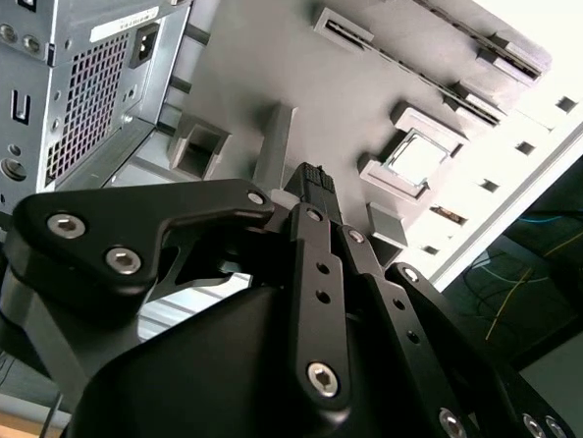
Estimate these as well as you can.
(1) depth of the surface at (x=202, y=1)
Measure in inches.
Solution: 10.2 in
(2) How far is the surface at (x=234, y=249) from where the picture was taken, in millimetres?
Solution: 114 mm
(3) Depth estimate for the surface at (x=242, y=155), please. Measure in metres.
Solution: 0.317 m
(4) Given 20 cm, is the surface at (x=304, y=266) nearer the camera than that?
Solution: Yes
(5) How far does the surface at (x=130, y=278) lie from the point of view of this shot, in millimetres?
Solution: 69 mm
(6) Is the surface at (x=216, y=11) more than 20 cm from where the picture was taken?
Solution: Yes
